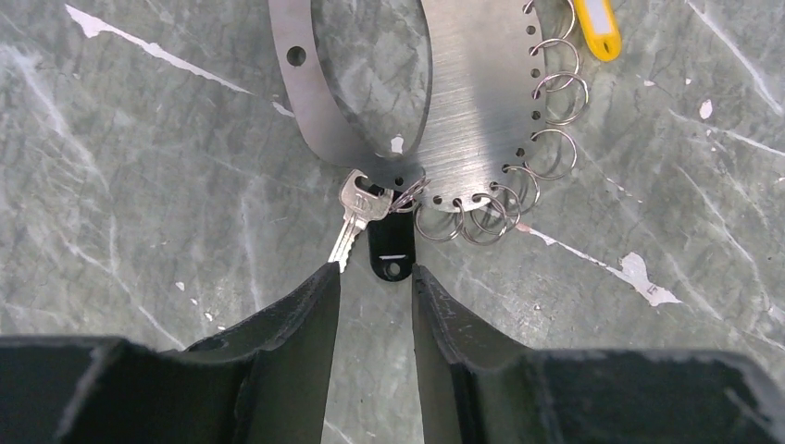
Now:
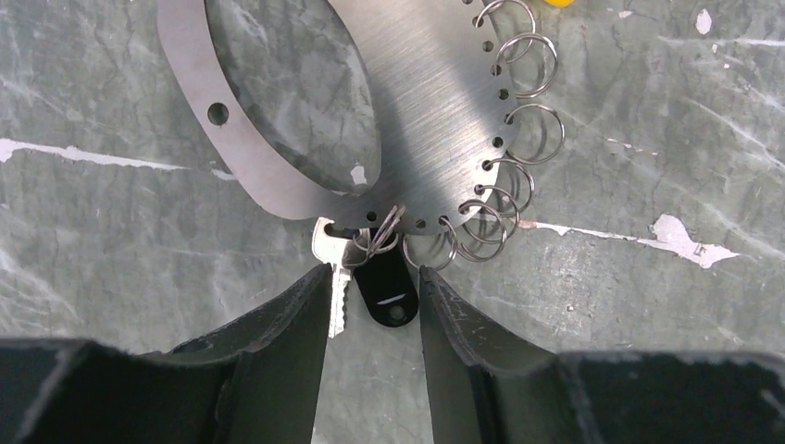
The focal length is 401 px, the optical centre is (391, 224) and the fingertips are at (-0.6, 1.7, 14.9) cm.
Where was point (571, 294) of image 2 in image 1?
[541, 296]
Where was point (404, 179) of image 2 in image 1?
[435, 159]
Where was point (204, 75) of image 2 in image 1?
[294, 20]
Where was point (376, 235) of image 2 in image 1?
[398, 198]
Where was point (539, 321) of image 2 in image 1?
[508, 311]
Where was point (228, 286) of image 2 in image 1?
[254, 205]
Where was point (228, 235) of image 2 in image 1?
[268, 161]
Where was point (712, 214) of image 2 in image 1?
[670, 263]
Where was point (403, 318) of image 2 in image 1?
[397, 275]
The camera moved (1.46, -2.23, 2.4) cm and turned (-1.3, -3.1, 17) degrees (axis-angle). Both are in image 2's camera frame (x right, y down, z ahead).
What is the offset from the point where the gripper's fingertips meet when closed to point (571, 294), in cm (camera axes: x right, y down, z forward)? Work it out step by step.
In image 1: (541, 296)
Lens distortion: small
Without the rotation = (541, 296) rotated by (1.3, 3.1, -17) degrees = (579, 237)
Parallax in y = 237 − 294 = -57 px
Pixels from centre = 237 − 224 = 13 px
Depth = (focal length × move down − pixels from centre × move ahead) / parallax = (401 × (-2.23) − 13 × 2.4) / (-57) = (-894.23 − 31.2) / (-57) = -925.43 / (-57) = 16.2 cm
Right of the camera = (x − centre x) × depth / focal length = (571 − 391) × 16.2 / 401 = 7.3 cm
Down from the camera = (y − centre y) × depth / focal length = (294 − 224) × 16.2 / 401 = 2.8 cm
Offset = (right, down, depth) − fingertips = (7.3, 2.8, 16.2) − (-0.6, 1.7, 14.9) = (7.9, 1.1, 1.3) cm
Would closing now pinch that exact spot? no
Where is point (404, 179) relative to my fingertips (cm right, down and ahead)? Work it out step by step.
In image 1: (435, 159)
Lens distortion: small
Without the rotation = (435, 159) rotated by (1.3, 3.1, -17) degrees = (434, 136)
Parallax in y = 136 − 179 = -43 px
Pixels from centre = 136 − 224 = -88 px
Depth = (focal length × move down − pixels from centre × move ahead) / parallax = (401 × (-2.23) − (-88) × 2.4) / (-43) = (-894.23 − (-211.2)) / (-43) = -683.03 / (-43) = 15.9 cm
Right of the camera = (x − centre x) × depth / focal length = (404 − 391) × 15.9 / 401 = 0.5 cm
Down from the camera = (y − centre y) × depth / focal length = (179 − 224) × 15.9 / 401 = -1.8 cm
Offset = (right, down, depth) − fingertips = (0.5, -1.8, 15.9) − (-0.6, 1.7, 14.9) = (1.1, -3.5, 1.0) cm
Would closing now pinch that exact spot? no
